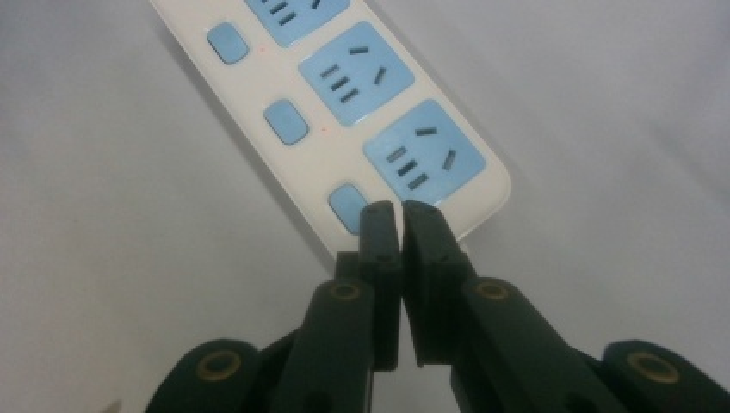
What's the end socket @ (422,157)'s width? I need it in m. 0.034 metres
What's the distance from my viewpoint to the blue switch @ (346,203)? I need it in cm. 13.6 centimetres
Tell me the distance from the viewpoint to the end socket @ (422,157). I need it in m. 0.139 metres
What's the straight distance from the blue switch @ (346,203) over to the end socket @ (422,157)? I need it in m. 0.033 metres
